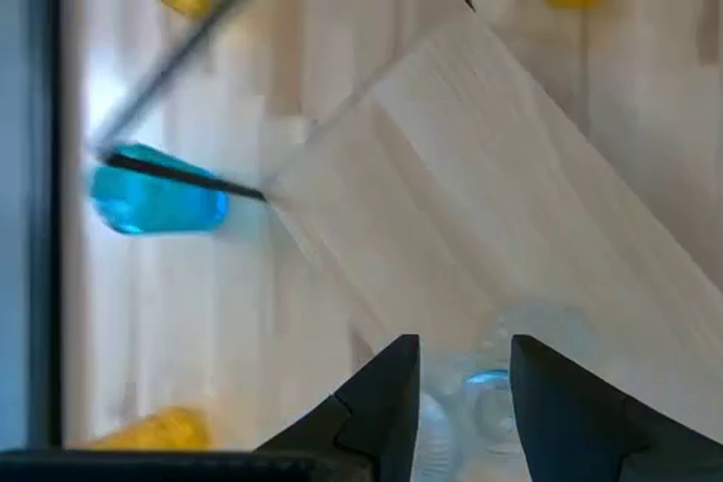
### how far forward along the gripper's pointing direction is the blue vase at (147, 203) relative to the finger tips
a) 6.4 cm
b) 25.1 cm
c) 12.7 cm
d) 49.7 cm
b

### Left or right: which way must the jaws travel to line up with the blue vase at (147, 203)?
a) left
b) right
a

